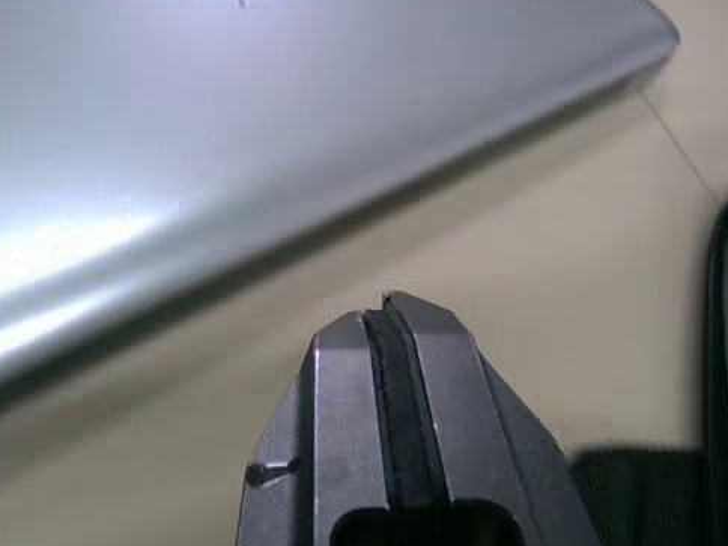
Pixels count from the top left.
Prompt: What's the length of the vector from the spot at (703, 507) to the spot at (248, 260)? (Unit: centimeters) Answer in JSON.
Response: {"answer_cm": 12.0}

Prompt: Compute the depth of the spot at (467, 375) in camera coordinates. (Unit: centimeters) Answer in JSON.
Response: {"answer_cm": 7.3}

Prompt: From the camera's point of view, which is nearer: the spot at (241, 324) or the spot at (417, 330)? Answer in JSON.
Response: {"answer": "spot at (417, 330)"}

Prompt: The spot at (211, 209) is how far from the camera? (Unit: centimeters) Answer in JSON.
Response: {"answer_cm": 12.5}

Prompt: Please tell me the depth of the spot at (248, 260) as seen from the camera. (Unit: centimeters) Answer in JSON.
Response: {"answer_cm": 12.7}

